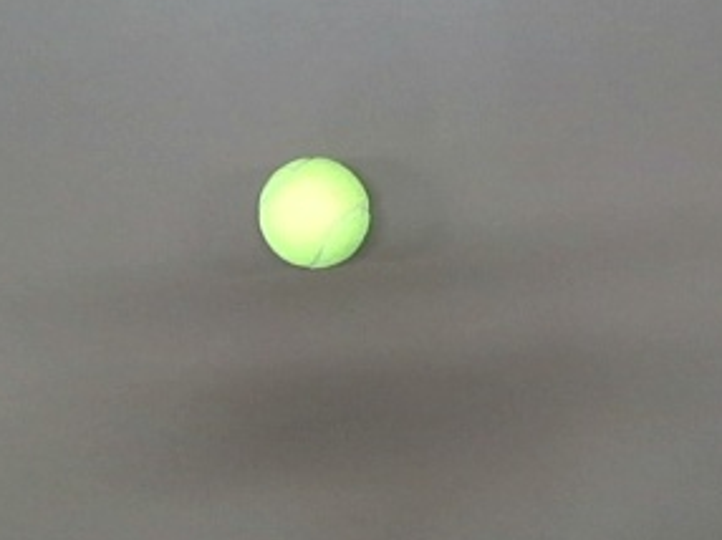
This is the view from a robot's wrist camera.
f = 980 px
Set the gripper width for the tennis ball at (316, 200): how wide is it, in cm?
Roughly 6.4 cm.
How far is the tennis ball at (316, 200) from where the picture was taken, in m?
The camera is 0.568 m from the tennis ball at (316, 200).
